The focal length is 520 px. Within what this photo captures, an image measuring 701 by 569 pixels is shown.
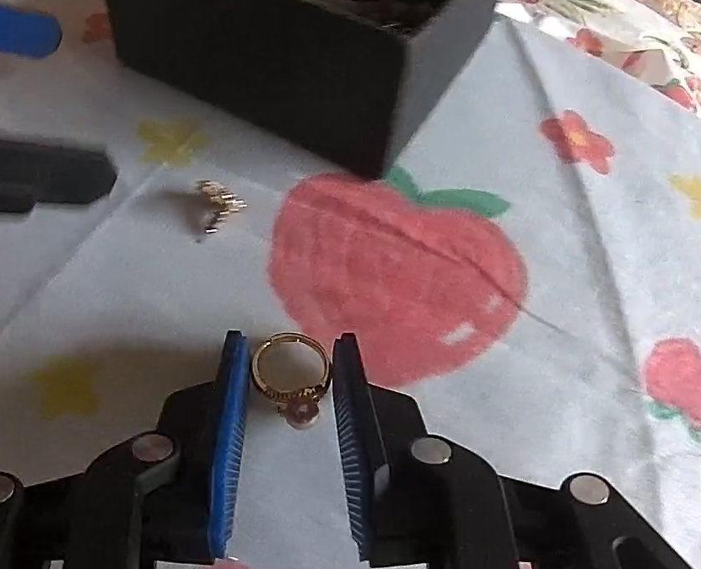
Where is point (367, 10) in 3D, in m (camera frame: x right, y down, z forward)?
(0.010, -0.116, 0.200)

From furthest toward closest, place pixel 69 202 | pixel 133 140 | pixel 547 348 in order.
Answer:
pixel 133 140
pixel 547 348
pixel 69 202

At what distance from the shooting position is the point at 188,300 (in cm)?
13.9

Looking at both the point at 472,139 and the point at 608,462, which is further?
the point at 472,139

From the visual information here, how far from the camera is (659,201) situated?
0.184 meters

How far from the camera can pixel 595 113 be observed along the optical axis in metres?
0.207

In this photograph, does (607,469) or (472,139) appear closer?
(607,469)

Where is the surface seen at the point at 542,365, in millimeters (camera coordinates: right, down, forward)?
(56, 24, 142)

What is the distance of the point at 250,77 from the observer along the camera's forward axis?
0.157 metres

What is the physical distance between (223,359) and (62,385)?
5.1cm

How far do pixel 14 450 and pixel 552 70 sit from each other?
10.19 inches

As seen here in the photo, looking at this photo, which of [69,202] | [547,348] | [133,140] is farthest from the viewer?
[133,140]

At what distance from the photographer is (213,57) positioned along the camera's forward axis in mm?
158

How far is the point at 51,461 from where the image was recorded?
0.110 m

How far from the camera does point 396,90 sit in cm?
13.5

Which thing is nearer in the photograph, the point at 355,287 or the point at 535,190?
the point at 355,287

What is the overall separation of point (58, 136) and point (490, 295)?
0.525ft

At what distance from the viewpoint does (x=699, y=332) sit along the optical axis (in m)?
0.154

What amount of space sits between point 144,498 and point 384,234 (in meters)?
0.109

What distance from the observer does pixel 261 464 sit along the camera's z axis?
11.9 centimetres

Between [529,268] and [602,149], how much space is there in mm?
78

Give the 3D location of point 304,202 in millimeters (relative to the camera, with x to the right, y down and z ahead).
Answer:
(-14, -26, 161)

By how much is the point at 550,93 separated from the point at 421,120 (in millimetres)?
77
